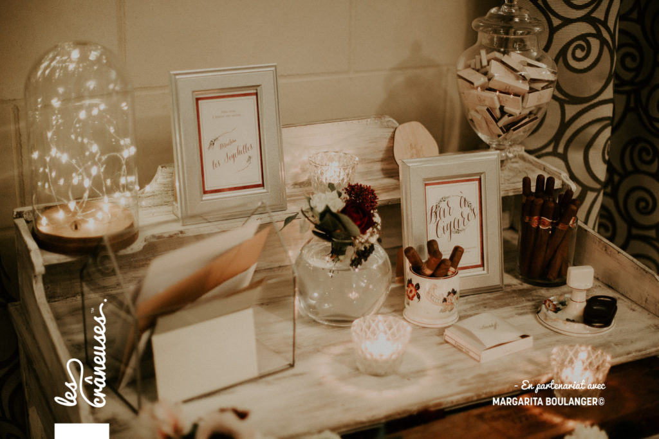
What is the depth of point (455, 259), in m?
1.199
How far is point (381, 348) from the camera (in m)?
1.037
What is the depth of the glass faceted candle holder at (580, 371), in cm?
106.2
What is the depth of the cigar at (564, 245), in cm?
133.9
